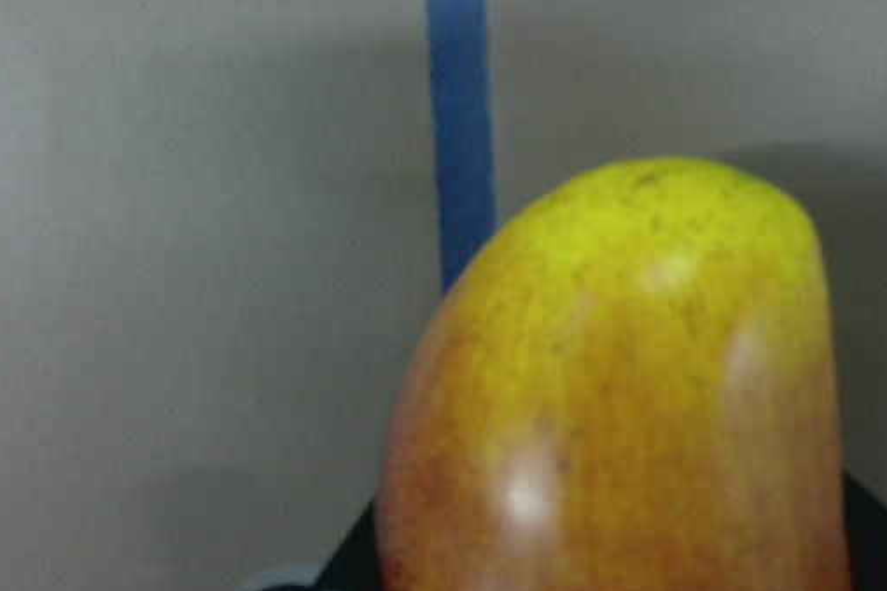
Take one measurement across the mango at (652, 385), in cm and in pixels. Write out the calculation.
Actual size: about 5.8 cm
Endpoints: (405, 385), (835, 385)
Size in pixels = 835 - 405 = 430 px
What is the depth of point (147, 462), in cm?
14.5
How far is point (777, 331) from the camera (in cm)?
9.9
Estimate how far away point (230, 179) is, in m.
0.138
